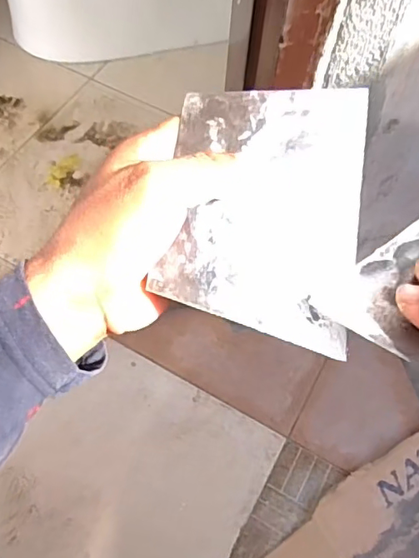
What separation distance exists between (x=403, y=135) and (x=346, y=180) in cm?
28.3

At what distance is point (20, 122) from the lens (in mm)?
1011

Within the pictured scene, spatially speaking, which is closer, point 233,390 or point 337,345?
point 337,345

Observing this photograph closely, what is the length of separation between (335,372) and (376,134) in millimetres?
432

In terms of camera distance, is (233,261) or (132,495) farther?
(132,495)

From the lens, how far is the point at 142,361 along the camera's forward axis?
0.819 metres

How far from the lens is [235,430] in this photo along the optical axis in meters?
0.773

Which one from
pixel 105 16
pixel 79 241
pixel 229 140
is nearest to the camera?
pixel 79 241

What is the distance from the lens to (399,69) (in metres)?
0.433

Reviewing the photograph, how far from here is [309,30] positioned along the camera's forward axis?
1.267ft

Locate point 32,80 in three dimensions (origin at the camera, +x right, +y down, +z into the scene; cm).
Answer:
(-35.7, -40.1, 107.9)

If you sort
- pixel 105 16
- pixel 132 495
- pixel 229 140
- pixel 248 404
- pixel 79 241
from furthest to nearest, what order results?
pixel 105 16
pixel 248 404
pixel 132 495
pixel 229 140
pixel 79 241

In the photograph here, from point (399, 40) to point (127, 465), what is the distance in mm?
610

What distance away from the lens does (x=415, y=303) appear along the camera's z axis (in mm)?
234

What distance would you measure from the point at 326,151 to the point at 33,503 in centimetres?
63.8

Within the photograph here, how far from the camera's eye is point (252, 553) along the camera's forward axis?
0.702m

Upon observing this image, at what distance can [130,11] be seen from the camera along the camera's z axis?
1.055 metres

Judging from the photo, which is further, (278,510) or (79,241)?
(278,510)

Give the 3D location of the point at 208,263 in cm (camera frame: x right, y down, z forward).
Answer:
(0.0, -0.7, 25.9)

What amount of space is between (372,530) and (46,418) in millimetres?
470

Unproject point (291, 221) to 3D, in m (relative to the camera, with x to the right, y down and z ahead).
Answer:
(0.041, -0.029, 0.271)

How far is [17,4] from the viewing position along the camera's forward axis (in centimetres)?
105.6

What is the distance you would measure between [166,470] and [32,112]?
0.706 meters
